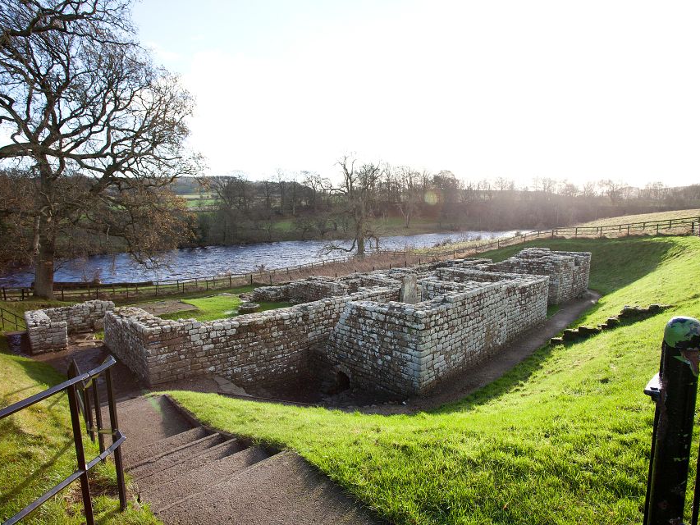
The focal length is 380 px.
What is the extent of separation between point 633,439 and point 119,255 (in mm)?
54193

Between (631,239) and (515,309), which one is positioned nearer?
(515,309)

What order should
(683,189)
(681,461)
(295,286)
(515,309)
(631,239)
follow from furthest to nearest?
(683,189), (631,239), (295,286), (515,309), (681,461)

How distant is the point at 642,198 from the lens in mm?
65566

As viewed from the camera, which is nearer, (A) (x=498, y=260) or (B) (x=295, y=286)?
(B) (x=295, y=286)

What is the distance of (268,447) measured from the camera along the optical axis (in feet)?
16.9

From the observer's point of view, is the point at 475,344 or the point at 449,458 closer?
the point at 449,458

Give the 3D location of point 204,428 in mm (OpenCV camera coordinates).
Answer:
(-2349, 2682, 6187)

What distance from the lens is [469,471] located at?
413cm

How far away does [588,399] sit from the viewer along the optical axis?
6.18 metres

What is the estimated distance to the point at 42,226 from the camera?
55.0 feet

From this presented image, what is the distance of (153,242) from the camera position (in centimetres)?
1973

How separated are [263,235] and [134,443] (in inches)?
2070

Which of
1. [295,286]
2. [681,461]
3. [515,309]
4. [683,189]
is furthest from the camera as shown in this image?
[683,189]

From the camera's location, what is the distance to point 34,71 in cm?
1497

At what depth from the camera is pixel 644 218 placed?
43722 mm

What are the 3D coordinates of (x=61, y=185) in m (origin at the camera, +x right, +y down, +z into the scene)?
(-13.47, -3.59, 17.87)

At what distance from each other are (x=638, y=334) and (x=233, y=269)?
117 ft

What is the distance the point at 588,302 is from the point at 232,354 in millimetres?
15837

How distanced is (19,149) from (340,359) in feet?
50.0

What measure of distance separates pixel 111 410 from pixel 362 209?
32545 mm

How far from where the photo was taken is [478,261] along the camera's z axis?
834 inches

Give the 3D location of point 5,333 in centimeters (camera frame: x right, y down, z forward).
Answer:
(-1150, 236, 1275)
